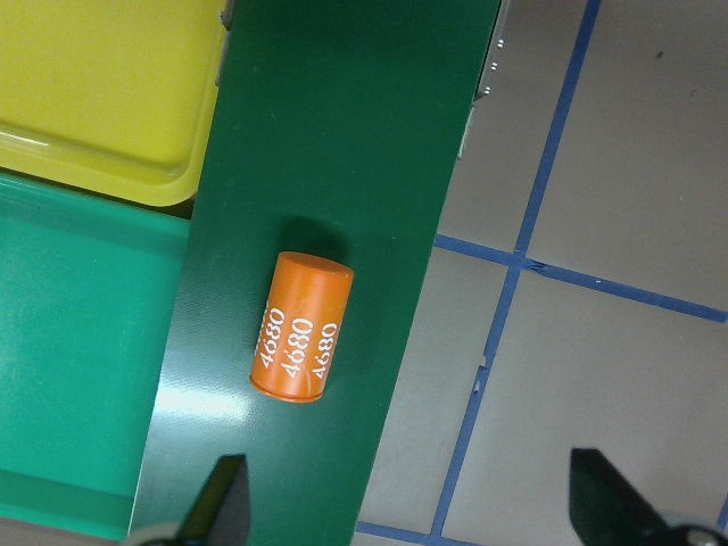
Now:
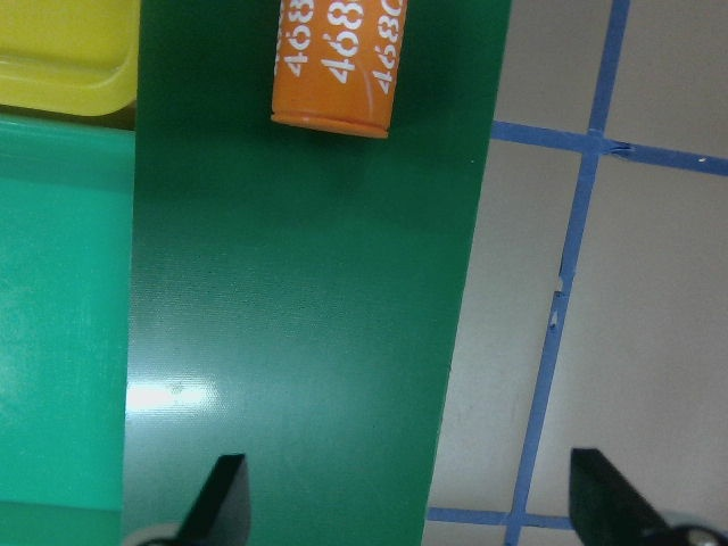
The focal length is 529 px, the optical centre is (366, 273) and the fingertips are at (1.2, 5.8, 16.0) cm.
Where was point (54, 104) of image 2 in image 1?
[125, 193]
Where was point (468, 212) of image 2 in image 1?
[407, 319]
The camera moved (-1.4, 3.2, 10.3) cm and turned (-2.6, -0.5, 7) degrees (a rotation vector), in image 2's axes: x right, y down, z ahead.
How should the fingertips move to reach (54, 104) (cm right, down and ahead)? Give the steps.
Match in image 1: (125, 193)
Lens distortion: small
With the camera's turn undone = (125, 193) rotated by (2.6, 0.5, -7) degrees = (120, 199)
Disparity in y = 199 - 104 = 95 px
Pixels from centre = 199 - 273 = -74 px
Depth = (focal length * move down - pixels from centre * move ahead) / disparity = (529 * 3.2 - (-74) * 10.3) / 95 = (1692.8 - (-762.2)) / 95 = 2455 / 95 = 25.8 cm
Right of the camera = (x - centre x) * depth / focal length = (54 - 366) * 25.8 / 529 = -15.2 cm
Down from the camera = (y - centre y) * depth / focal length = (104 - 273) * 25.8 / 529 = -8.2 cm
Offset = (right, down, depth) - fingertips = (-15.2, -8.2, 25.8) - (1.2, 5.8, 16.0) = (-16.4, -14.0, 9.8) cm
Between the fingers? no
